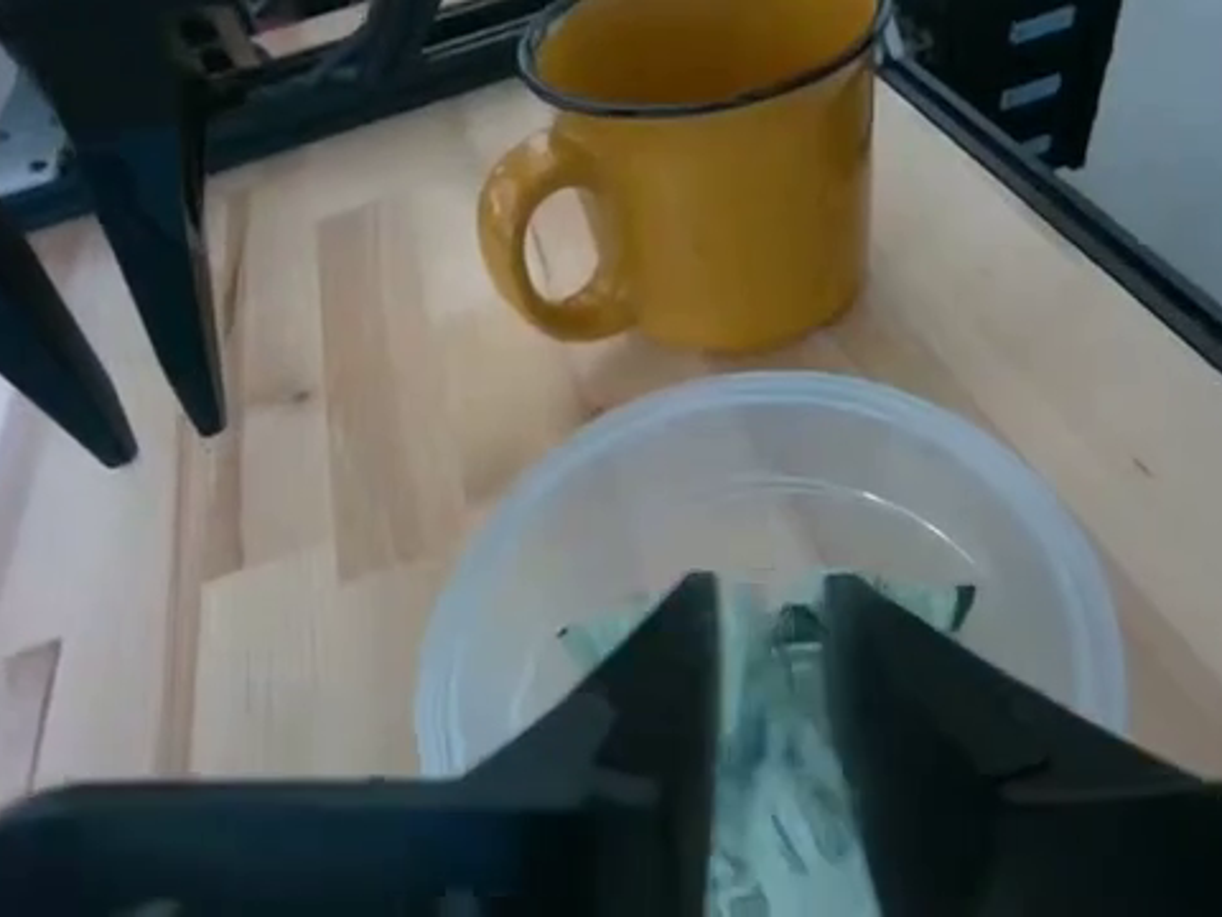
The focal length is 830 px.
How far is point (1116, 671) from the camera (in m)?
0.117
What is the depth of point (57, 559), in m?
0.275
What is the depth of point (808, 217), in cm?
25.1
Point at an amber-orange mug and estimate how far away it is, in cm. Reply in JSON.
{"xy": [744, 212], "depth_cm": 24.2}
